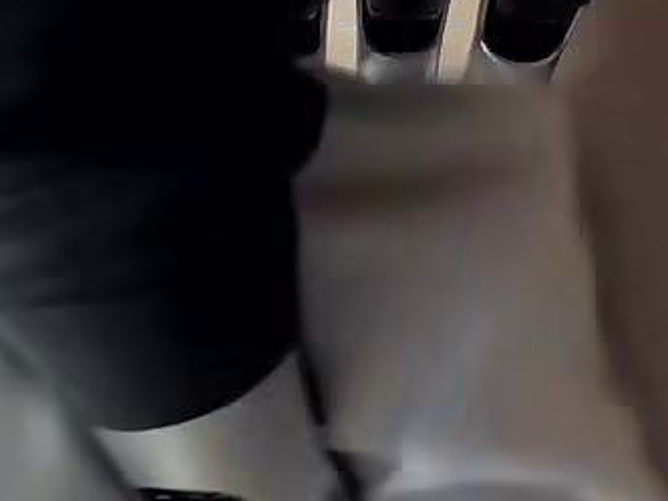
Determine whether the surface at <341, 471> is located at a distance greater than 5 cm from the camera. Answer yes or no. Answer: Yes.
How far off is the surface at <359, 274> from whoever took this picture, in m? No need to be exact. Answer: 0.12 m or so.
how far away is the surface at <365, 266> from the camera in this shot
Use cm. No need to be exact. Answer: Roughly 12 cm.
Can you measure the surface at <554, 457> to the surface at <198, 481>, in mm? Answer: About 71 mm apart.
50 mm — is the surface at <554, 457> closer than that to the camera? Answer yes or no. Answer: No.
